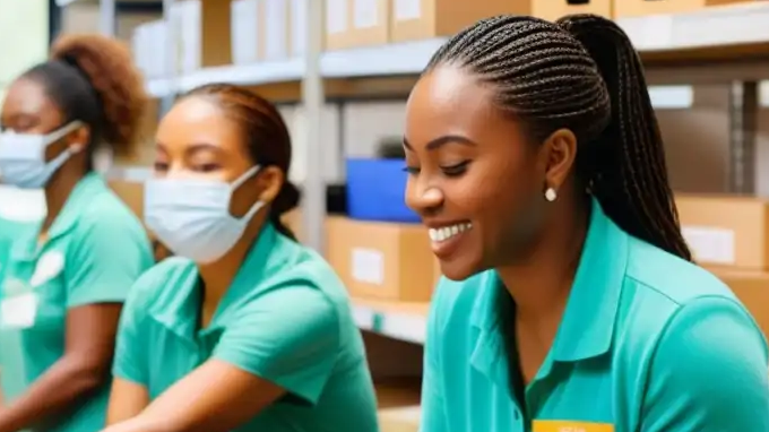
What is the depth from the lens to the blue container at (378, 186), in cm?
330.7
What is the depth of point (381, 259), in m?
3.12
